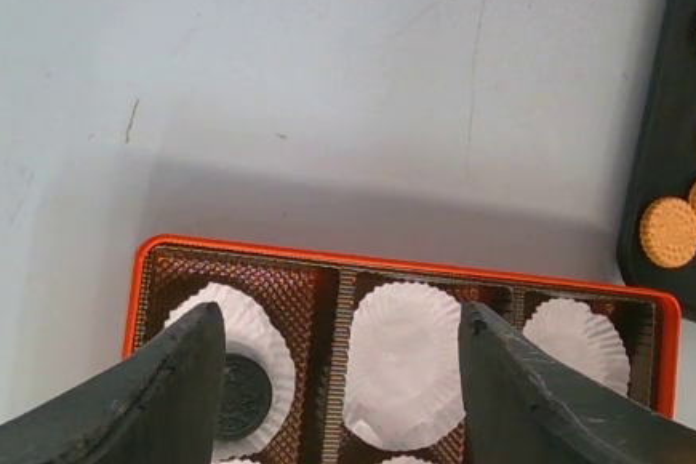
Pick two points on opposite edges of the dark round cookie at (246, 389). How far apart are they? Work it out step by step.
Physical size ≈ 4.2 cm
Edges: (240, 438), (251, 361)
Size in the image = √((251 - 240)² + (438 - 361)²) = 78 px
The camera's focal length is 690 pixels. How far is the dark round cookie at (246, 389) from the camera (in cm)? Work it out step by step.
Depth = focal length · physical size / size in the image = 690 · 4.2 / 78 = 37.2 cm
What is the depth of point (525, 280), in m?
0.388
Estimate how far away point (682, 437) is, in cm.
7.7
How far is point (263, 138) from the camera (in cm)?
39.8
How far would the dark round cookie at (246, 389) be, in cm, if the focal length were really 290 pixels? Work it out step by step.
Depth = focal length · physical size / size in the image = 290 · 4.2 / 78 = 15.6 cm
